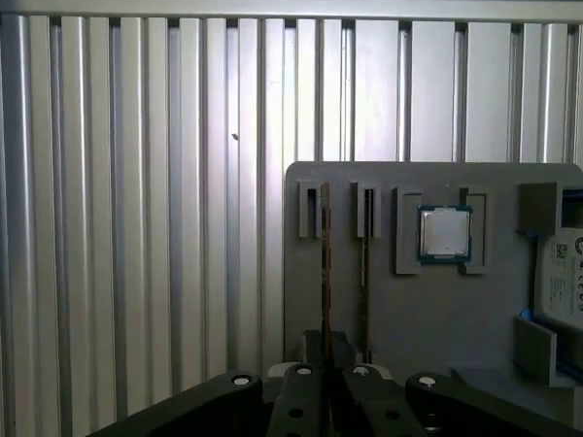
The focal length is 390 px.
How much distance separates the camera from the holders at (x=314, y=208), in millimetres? about 249 millimetres
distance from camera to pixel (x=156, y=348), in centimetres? about 26.6 centimetres
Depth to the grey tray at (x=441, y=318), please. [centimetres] about 25.9 centimetres
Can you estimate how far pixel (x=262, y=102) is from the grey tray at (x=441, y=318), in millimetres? about 190 millimetres
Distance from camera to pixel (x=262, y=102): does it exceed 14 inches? no
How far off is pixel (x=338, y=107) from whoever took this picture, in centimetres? about 26.0 centimetres
